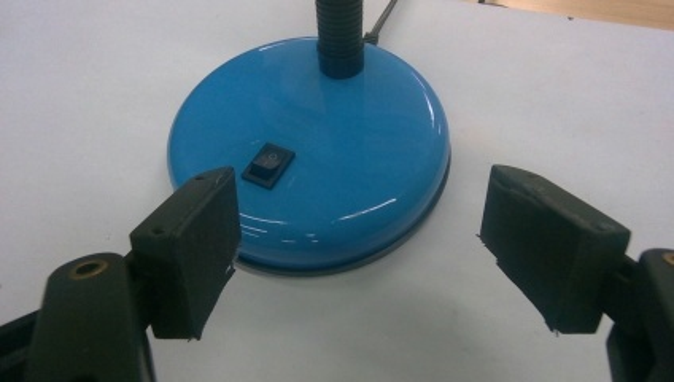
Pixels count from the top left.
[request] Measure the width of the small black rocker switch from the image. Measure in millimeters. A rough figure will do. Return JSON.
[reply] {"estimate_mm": 15}
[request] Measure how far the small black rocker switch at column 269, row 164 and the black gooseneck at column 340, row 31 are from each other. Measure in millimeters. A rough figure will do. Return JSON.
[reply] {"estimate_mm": 72}
